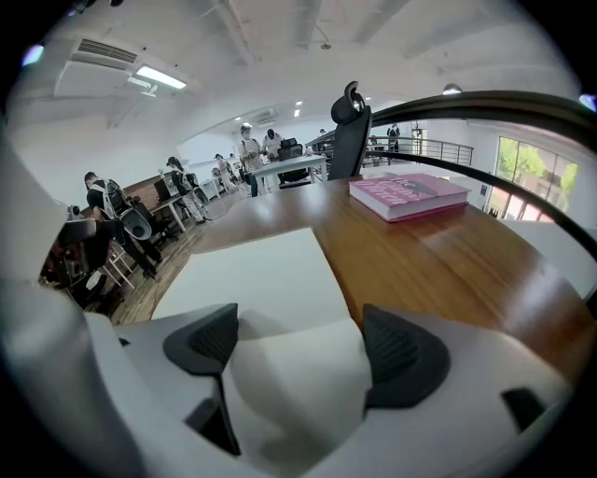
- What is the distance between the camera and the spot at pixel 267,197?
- 45.3 cm
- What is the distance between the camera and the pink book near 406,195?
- 19.8 cm
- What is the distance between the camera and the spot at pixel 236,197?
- 411.9 cm
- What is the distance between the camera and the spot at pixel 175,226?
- 264.8 cm
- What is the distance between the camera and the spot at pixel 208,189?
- 460.4 cm
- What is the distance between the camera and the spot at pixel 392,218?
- 19.6 cm
